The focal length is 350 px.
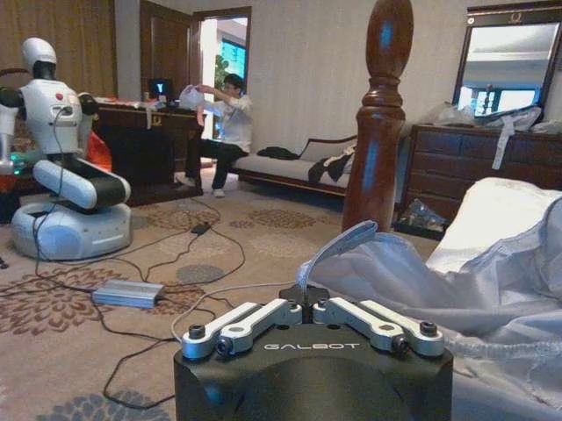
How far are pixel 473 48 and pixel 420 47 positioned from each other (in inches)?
18.26

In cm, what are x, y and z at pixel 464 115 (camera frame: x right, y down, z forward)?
(149.1, -81.8, 281.8)

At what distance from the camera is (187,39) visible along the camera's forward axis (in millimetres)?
4421

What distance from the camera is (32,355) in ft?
3.645

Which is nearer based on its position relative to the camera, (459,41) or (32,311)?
(32,311)

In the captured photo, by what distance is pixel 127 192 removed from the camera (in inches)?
73.81

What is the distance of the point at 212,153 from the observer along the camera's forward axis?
11.645ft

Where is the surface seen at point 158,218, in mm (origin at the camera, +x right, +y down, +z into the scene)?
(-944, 29, 2631)

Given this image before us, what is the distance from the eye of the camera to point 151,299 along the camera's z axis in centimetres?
142.9

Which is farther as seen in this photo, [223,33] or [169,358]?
[223,33]

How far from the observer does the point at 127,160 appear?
2865 millimetres

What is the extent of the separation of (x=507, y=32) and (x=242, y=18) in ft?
9.296

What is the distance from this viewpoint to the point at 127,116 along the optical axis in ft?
8.626

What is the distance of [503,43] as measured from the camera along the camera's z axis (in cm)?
290.1

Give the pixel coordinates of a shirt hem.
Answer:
(338, 246)

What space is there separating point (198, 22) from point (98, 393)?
183.50 inches

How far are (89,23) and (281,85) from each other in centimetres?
249.3

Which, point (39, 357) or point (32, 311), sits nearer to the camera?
point (39, 357)
